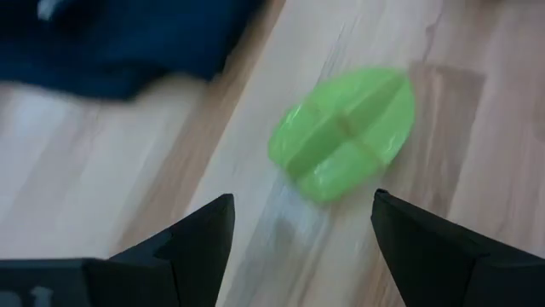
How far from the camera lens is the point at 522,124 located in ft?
0.452

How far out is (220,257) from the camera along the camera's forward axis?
0.292 feet

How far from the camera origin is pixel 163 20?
0.185m

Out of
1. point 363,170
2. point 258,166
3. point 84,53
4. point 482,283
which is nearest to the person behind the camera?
point 482,283

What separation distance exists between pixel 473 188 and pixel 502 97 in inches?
2.05

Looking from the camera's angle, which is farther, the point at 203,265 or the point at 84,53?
the point at 84,53

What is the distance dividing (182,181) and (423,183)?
0.136 m

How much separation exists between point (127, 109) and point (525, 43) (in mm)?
246

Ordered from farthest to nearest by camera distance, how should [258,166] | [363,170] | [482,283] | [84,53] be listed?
1. [84,53]
2. [258,166]
3. [363,170]
4. [482,283]

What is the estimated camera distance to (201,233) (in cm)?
7.4

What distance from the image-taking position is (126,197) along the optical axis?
0.175 metres

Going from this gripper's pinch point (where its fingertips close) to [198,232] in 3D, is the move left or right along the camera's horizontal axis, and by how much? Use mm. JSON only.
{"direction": "left", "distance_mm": 30}

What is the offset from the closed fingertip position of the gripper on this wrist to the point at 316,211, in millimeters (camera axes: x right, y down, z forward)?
(12, 10, 38)

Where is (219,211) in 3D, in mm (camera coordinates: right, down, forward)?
(-18, 17, 88)

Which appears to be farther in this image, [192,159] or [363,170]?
[192,159]

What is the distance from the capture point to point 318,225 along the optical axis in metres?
0.145

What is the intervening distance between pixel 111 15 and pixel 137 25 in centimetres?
3.2

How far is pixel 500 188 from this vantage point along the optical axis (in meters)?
0.132

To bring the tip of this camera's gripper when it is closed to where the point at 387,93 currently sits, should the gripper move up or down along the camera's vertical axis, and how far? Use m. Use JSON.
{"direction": "up", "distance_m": 0.050}

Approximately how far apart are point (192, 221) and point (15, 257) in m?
0.184

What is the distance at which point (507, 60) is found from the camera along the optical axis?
14.8 cm

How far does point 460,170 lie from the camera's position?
138 mm

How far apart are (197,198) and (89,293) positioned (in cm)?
12.9

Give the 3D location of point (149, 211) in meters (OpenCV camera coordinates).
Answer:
(-0.077, 0.033, 0.169)

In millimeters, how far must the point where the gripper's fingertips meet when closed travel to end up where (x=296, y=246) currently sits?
45

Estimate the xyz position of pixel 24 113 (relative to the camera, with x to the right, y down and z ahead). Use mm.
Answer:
(-197, -34, 215)

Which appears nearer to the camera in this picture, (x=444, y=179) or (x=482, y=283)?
(x=482, y=283)
